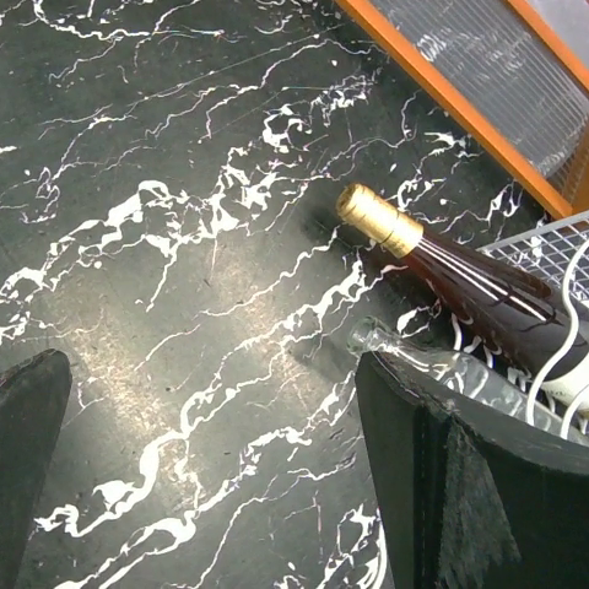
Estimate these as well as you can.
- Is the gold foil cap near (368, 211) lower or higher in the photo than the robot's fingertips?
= higher
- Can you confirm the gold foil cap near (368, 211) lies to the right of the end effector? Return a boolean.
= true
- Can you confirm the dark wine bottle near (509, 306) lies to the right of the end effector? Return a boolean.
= true
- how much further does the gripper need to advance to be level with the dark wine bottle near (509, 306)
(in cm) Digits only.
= 17.1
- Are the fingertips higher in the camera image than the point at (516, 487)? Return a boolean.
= true
